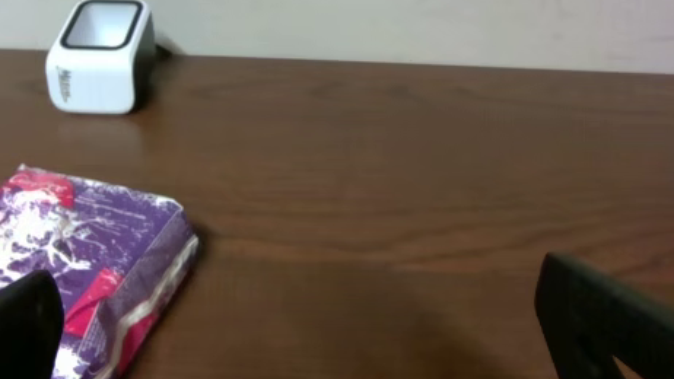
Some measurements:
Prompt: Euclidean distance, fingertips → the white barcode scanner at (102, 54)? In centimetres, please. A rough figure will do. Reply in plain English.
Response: Around 42 centimetres, I'd say.

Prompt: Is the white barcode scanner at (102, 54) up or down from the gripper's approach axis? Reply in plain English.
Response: Shift down.

